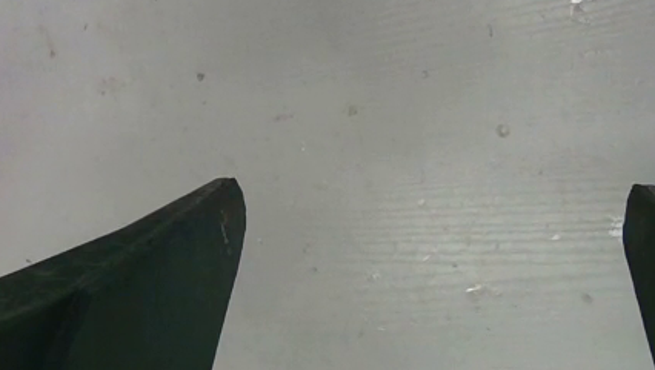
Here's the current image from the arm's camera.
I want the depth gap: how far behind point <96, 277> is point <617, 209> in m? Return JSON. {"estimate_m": 0.189}
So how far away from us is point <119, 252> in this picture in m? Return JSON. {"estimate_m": 0.106}
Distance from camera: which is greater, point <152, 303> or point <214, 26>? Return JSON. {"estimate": "point <214, 26>"}
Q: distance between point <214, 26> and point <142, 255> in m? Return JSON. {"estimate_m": 0.283}
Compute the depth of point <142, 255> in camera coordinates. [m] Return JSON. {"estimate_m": 0.107}
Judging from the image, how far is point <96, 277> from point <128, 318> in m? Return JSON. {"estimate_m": 0.010}
